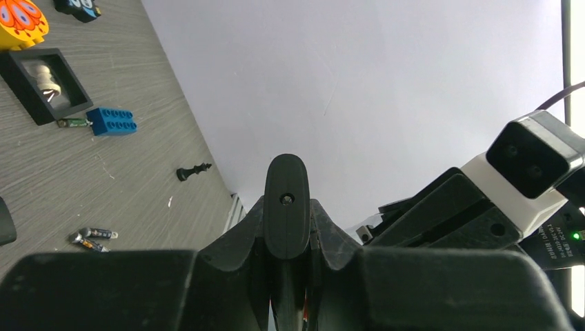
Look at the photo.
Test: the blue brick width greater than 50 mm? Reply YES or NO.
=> NO
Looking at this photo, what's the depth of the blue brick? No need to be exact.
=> 386 mm
